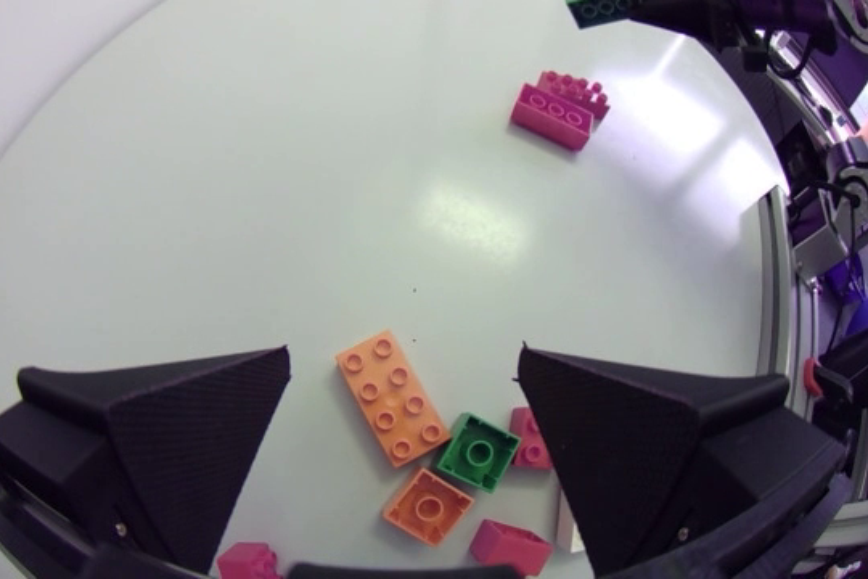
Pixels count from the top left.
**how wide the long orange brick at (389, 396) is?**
31 millimeters

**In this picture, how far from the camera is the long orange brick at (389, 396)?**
166 millimeters

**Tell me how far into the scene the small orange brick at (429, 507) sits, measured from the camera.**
146 millimeters

